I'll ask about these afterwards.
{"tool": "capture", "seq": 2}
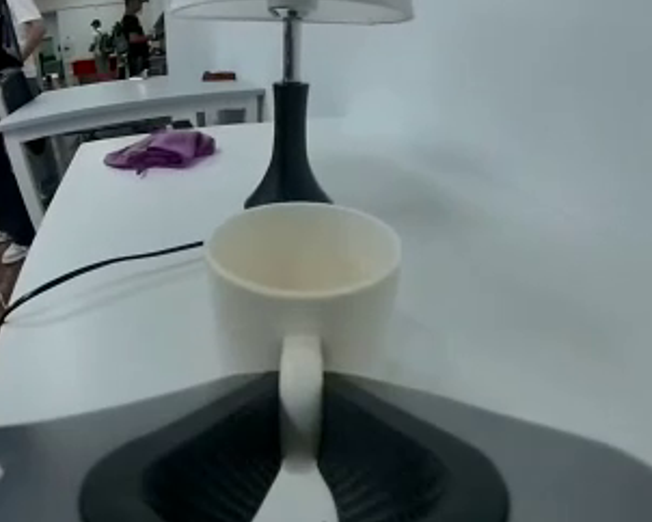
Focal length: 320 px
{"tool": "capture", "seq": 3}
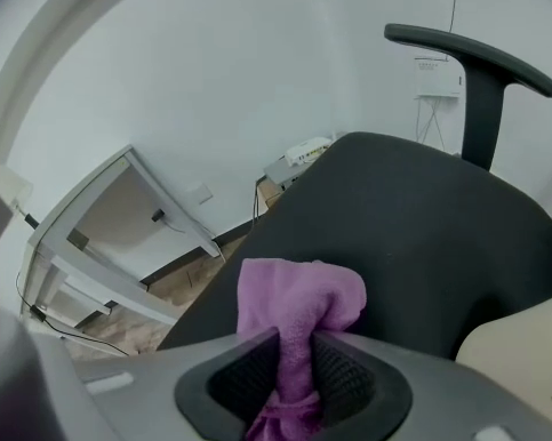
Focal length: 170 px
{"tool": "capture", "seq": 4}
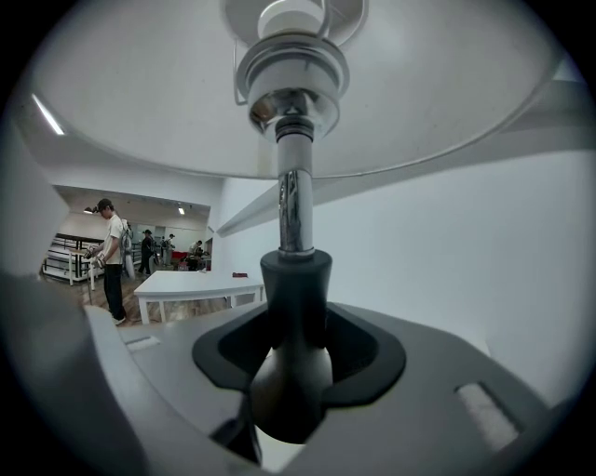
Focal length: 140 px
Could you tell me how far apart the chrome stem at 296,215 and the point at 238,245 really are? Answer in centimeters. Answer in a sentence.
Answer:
Going straight from the chrome stem at 296,215 to the point at 238,245 covers 194.9 cm.
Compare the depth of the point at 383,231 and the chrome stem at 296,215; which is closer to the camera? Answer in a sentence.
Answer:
When the point at 383,231 and the chrome stem at 296,215 are compared by distance to the camera, the closer is the chrome stem at 296,215.
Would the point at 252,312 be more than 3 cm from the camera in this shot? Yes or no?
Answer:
Yes
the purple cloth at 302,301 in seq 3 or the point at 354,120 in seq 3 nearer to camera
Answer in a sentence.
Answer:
Comparing how far the purple cloth at 302,301 in seq 3 and the point at 354,120 in seq 3 are from the camera, the nearer is the purple cloth at 302,301 in seq 3.
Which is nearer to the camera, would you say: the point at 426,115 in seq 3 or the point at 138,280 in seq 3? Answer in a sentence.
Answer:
Of the point at 426,115 in seq 3 and the point at 138,280 in seq 3, the lower depth value goes to the point at 426,115 in seq 3.
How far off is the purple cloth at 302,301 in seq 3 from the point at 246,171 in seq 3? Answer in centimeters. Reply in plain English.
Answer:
Straight-line distance, the point at 246,171 in seq 3 to the purple cloth at 302,301 in seq 3: 78.3 cm.
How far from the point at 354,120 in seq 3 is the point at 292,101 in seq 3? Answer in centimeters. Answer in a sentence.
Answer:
A string stretched from the point at 292,101 in seq 3 to the point at 354,120 in seq 3 would measure 29.6 cm.
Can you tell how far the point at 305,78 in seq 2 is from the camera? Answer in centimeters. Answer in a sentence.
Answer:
The distance from the camera to the point at 305,78 in seq 2 is 84.2 cm.
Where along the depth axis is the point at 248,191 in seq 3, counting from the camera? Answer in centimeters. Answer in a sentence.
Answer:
The distance between the lens and the point at 248,191 in seq 3 is 87.7 cm.
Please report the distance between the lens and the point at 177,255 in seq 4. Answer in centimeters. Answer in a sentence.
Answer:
By my estimate, the point at 177,255 in seq 4 is 394.6 cm from the camera.
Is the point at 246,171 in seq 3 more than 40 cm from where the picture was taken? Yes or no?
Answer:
Yes
